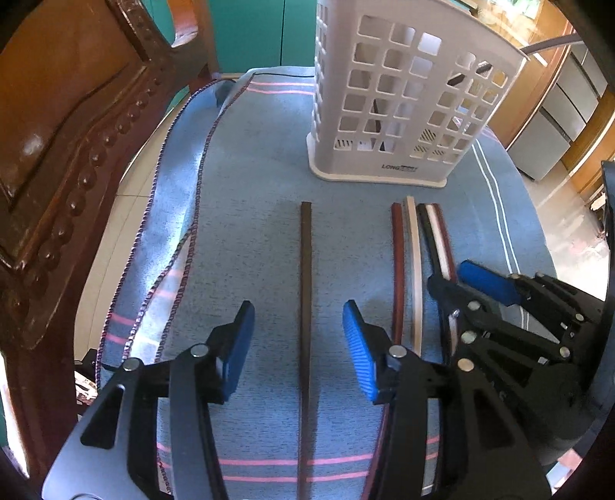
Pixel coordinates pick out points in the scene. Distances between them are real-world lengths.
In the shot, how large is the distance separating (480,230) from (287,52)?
1186mm

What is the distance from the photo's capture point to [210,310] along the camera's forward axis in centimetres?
13.2

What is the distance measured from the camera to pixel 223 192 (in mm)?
166

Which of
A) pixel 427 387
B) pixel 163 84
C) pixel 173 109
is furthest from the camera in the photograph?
pixel 173 109

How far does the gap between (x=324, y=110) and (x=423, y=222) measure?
113mm

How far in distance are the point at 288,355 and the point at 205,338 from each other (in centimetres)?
5.0

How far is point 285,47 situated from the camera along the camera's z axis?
83.9 cm

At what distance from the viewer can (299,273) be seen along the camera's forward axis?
0.15 metres

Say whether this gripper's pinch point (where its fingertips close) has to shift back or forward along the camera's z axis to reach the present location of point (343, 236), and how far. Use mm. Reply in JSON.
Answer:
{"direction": "forward", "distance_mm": 32}

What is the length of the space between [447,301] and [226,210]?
0.16 meters

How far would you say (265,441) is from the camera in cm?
10.2

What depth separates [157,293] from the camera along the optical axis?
12.4 cm

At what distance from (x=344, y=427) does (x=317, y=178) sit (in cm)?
17.8

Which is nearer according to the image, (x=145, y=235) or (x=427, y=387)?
(x=427, y=387)

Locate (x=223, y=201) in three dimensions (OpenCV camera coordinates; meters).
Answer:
(-0.054, -0.033, 0.163)

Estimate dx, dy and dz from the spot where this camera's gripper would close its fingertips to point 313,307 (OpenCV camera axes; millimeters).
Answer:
(9, 2, 9)

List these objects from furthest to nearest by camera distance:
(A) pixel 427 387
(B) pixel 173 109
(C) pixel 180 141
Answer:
1. (B) pixel 173 109
2. (C) pixel 180 141
3. (A) pixel 427 387

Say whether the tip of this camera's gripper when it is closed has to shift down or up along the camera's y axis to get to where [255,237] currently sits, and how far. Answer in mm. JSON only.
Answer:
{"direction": "up", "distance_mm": 42}

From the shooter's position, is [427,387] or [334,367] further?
[334,367]

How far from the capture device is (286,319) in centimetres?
13.6

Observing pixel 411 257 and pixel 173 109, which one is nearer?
pixel 411 257

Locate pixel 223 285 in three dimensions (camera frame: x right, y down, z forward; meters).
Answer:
(-0.046, 0.023, 0.139)

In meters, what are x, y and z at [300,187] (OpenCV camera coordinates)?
(0.002, -0.046, 0.177)

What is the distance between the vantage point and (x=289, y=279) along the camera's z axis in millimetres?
146

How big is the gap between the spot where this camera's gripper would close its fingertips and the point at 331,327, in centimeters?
2.5

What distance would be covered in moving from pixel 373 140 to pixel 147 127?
157 mm

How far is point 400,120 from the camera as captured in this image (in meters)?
0.13
